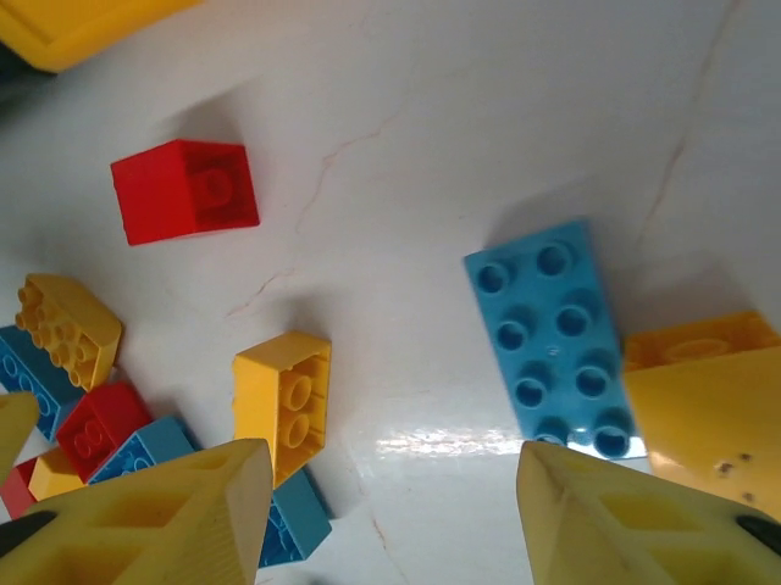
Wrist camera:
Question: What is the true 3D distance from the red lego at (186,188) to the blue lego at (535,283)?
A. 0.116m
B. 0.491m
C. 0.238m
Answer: A.

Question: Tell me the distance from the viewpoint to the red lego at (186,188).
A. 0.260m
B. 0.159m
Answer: B.

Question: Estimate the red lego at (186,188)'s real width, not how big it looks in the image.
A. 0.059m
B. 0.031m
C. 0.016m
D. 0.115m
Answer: B.

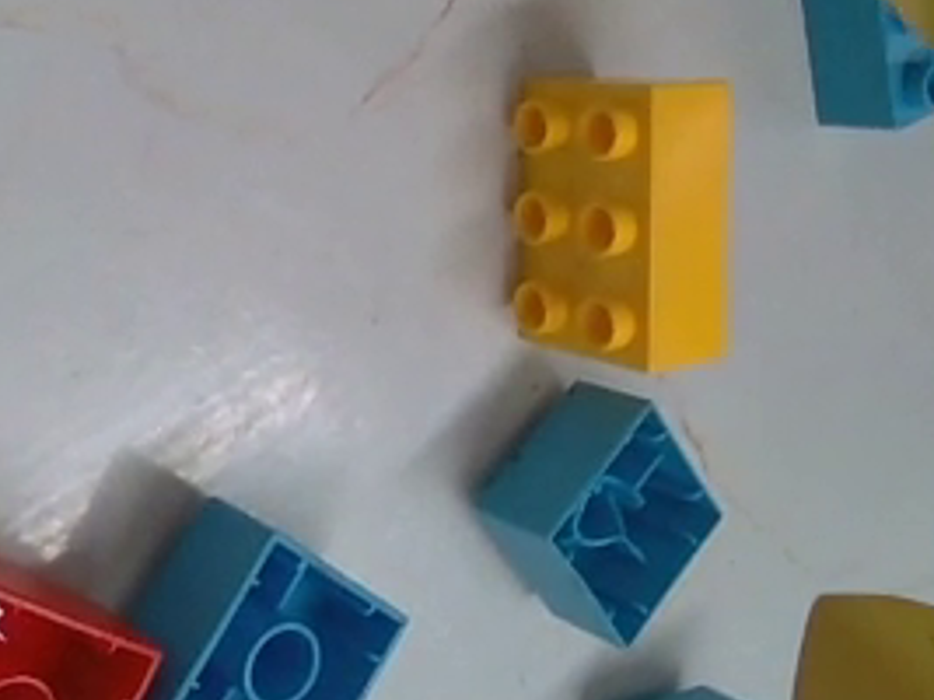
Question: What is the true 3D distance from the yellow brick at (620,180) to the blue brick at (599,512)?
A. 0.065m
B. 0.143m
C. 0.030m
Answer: A.

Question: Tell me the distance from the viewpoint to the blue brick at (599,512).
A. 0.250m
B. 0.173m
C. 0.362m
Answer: A.

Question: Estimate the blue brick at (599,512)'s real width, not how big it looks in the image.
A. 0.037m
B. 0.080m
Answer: A.

